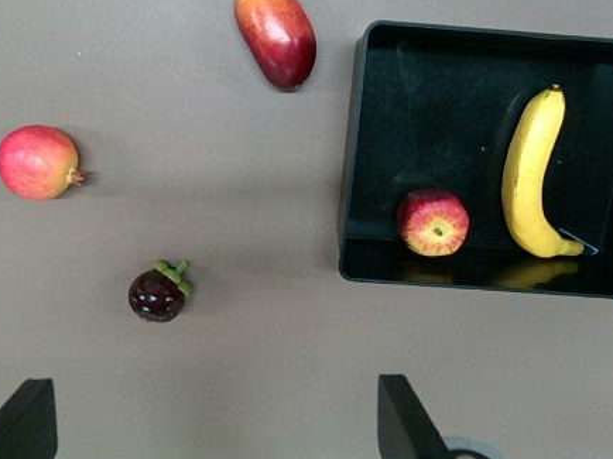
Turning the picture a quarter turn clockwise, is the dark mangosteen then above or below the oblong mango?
above
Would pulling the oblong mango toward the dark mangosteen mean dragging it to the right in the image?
no
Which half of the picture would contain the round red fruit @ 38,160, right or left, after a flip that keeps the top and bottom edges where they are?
right
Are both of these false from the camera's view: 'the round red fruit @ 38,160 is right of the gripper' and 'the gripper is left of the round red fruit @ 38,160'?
yes
